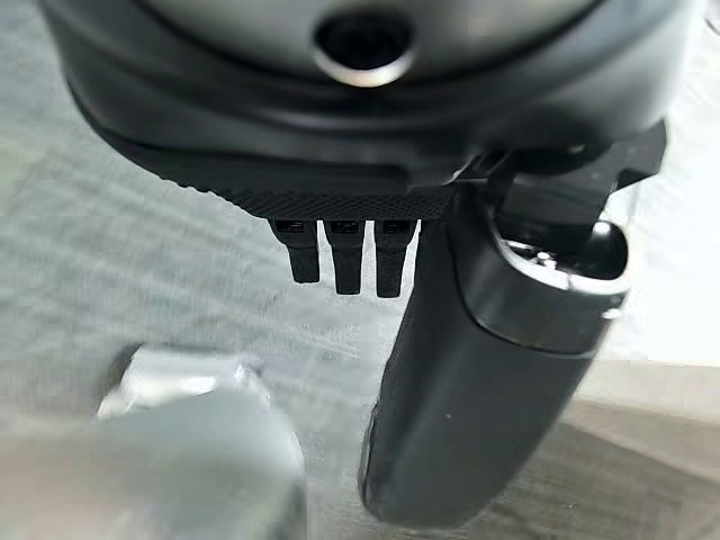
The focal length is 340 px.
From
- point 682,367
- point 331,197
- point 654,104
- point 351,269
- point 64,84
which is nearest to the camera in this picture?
point 654,104

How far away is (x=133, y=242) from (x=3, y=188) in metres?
0.168

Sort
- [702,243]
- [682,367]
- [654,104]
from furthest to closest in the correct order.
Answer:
[702,243]
[682,367]
[654,104]

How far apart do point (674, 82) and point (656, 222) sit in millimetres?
1317

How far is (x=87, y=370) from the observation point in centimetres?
48.1

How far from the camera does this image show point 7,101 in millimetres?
457

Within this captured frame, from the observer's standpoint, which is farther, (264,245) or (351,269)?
(264,245)

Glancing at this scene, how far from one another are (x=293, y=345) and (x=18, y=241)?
0.401 meters

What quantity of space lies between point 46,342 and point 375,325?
1.594 ft

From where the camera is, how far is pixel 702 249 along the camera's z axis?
1158 millimetres

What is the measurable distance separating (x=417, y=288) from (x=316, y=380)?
1.863ft

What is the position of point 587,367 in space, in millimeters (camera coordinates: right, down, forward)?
(35, 14, 57)

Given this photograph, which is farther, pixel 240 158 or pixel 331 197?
pixel 331 197

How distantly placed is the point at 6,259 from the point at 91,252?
98 millimetres

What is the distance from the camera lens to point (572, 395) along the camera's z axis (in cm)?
6.1

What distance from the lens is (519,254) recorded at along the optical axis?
0.183ft

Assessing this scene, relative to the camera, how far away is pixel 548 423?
0.064 meters

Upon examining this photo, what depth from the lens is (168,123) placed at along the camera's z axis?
0.155 feet

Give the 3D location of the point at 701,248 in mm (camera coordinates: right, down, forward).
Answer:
(1104, -120, 1155)

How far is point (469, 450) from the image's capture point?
0.237ft

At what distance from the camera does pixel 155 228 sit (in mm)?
521

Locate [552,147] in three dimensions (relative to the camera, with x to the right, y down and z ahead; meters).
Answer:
(0.027, -0.021, 0.052)

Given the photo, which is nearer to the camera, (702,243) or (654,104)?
(654,104)
